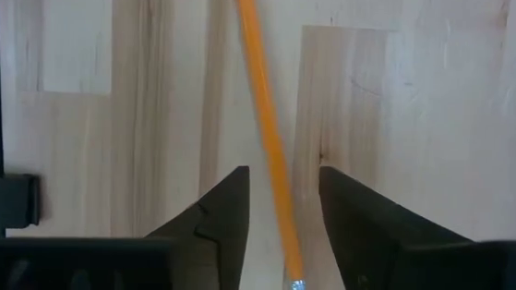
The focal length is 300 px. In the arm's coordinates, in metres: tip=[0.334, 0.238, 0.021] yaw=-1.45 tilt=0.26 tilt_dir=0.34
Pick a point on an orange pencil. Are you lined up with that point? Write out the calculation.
Orange pencil: pixel (265, 133)
Where the gripper would land: (285, 160)
Offset right in the image ≈ -0.009 m
Offset up in the image ≈ 0.012 m
Image right, in the arm's axes = (cos(yaw), sin(yaw)) = (cos(-1.45), sin(-1.45)) = (0.121, -0.993)
Image up, in the arm's axes = (-sin(yaw), cos(yaw)) = (0.993, 0.121)
Move = offset right * image right + offset up * image up = -0.009 * (0.121, -0.993) + 0.012 * (0.993, 0.121) = (0.011, 0.010) m
Target = tip + move = (0.334, 0.238) + (0.011, 0.010) = (0.345, 0.248) m
Length of the move = sqrt(0.011^2 + 0.010^2) = 0.015 m
Lined up (within 0.02 m)? 0.015 < 0.02, so yes
